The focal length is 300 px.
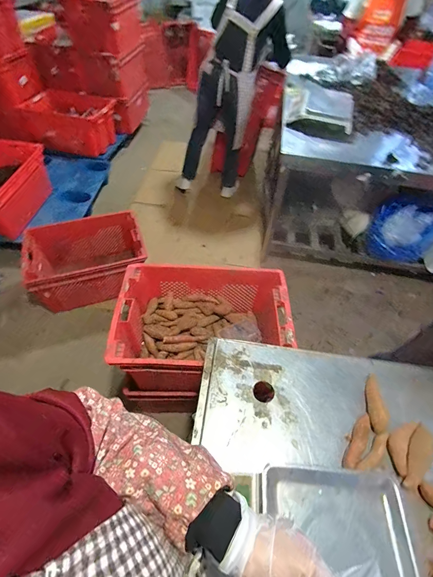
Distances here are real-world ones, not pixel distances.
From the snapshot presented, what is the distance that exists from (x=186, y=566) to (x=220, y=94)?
2.20 metres

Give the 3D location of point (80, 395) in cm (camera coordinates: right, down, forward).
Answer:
(-16.9, 13.2, 36.8)

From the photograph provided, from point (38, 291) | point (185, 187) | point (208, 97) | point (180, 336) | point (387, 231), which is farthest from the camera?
point (185, 187)

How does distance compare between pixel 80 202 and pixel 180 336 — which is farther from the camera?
pixel 80 202

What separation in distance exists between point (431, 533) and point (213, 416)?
0.46 metres

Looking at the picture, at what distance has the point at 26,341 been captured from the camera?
1.66 metres

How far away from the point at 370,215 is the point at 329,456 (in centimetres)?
161.0

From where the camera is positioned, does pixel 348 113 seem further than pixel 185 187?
No

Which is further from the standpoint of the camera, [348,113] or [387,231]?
[387,231]

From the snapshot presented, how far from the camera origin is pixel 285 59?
78.09 inches

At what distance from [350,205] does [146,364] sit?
5.262ft

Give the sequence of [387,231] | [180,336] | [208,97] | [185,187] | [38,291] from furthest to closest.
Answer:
[185,187], [208,97], [387,231], [38,291], [180,336]

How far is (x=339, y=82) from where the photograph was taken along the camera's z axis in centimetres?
202.6

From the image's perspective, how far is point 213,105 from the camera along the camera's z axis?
212.5cm

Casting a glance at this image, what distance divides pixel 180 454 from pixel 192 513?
64 mm

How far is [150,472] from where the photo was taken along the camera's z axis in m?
0.32

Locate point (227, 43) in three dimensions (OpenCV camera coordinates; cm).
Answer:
(6.4, -147.5, 179.0)

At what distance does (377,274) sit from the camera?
193.1 centimetres

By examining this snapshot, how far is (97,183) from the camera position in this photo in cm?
229.3

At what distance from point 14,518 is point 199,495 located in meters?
0.18

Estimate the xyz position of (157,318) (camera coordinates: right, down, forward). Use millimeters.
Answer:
(-255, 127, 1274)

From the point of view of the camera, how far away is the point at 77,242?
180.9 centimetres

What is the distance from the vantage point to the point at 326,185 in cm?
179.6
